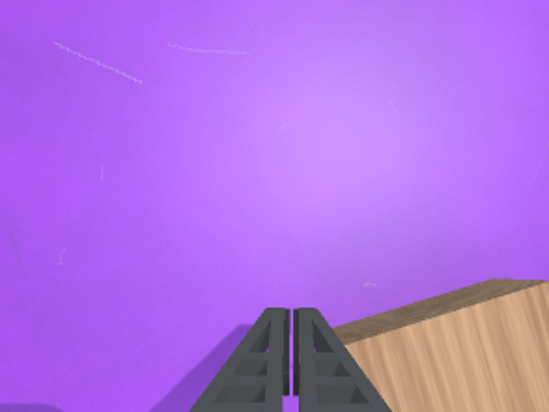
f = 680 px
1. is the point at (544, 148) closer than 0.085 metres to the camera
No
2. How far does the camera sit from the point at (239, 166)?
Relative to the camera, the point at (239, 166) sits at a depth of 0.19 metres.
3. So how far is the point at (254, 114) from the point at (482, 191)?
The distance of the point at (254, 114) from the point at (482, 191) is about 0.07 metres.
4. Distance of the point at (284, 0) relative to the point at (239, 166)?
distance from the point at (239, 166) to the point at (284, 0) is roughly 0.05 metres
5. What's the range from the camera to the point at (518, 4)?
The point at (518, 4) is at a depth of 0.20 metres.
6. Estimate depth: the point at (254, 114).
Looking through the camera, the point at (254, 114) is about 0.19 metres away.
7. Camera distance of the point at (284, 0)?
In camera coordinates, the point at (284, 0) has a depth of 0.19 metres.
